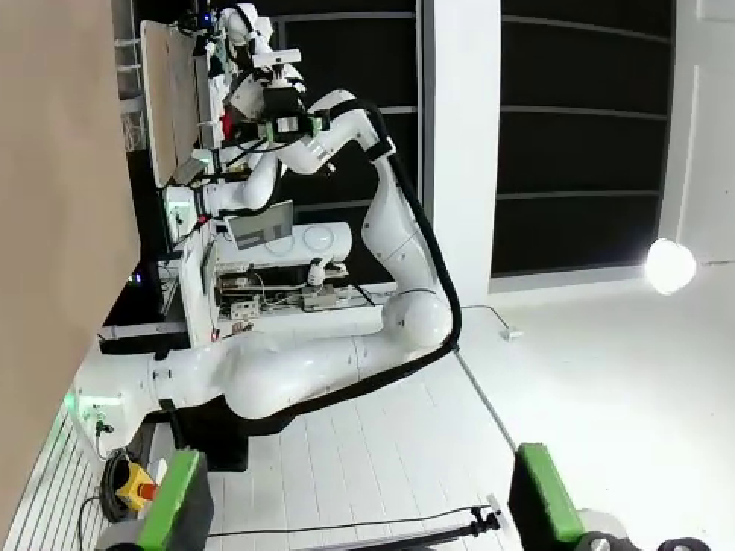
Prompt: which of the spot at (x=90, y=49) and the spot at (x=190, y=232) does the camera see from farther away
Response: spot at (x=190, y=232)

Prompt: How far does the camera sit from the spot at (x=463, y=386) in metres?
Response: 3.94

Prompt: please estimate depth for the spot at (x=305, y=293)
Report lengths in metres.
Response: 5.04

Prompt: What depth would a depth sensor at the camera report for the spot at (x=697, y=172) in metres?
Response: 4.75

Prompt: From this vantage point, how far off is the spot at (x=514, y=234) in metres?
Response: 4.99

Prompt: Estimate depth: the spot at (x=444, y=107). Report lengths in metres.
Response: 4.31

